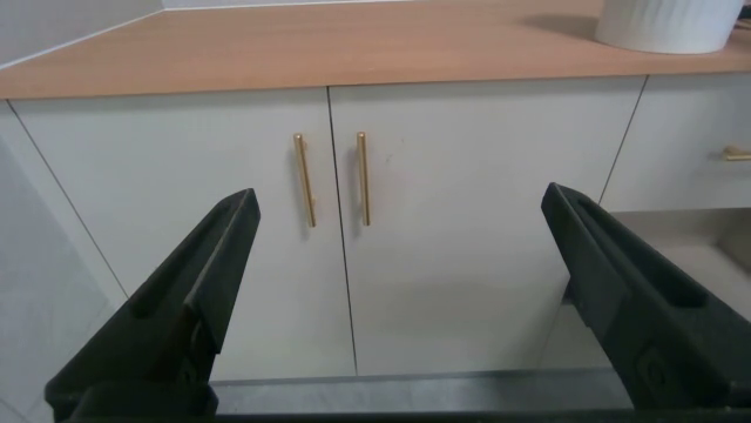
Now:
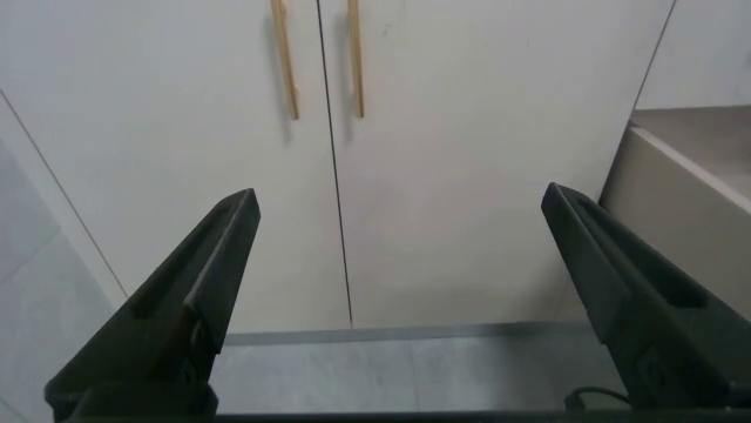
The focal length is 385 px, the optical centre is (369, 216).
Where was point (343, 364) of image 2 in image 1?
[348, 403]
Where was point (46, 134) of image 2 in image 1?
[100, 230]
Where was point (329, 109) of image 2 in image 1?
[340, 213]
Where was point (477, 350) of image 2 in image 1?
[468, 391]
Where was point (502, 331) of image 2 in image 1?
[492, 374]
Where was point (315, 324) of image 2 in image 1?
[324, 371]
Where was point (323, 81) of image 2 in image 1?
[335, 194]
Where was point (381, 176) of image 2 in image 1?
[384, 261]
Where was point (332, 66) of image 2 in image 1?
[343, 184]
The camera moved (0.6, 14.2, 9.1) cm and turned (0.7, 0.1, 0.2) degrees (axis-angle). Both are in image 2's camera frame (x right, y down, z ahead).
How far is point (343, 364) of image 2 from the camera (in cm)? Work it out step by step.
Match in image 1: (348, 403)
Lens distortion: small
With the camera's turn undone = (348, 403) rotated by (-0.7, -0.1, -0.2) degrees = (348, 409)
Shift in y = 409 - 364 = 45 px
Pixels from centre = 409 - 216 = 193 px
Depth = (focal length × move down - pixels from centre × move ahead) / shift = (385 × 14.2 - 193 × 9.1) / 45 = (5467 - 1756.3) / 45 = 3710.7 / 45 = 82.5 cm
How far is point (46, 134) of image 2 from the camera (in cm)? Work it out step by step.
Match in image 1: (100, 230)
Lens distortion: small
With the camera's turn undone = (100, 230) rotated by (-0.7, -0.1, -0.2) degrees = (99, 236)
Shift in y = 236 - 134 = 102 px
Pixels from centre = 236 - 216 = 20 px
Depth = (focal length × move down - pixels from centre × move ahead) / shift = (385 × 14.2 - 20 × 9.1) / 102 = (5467 - 182) / 102 = 5285 / 102 = 51.8 cm
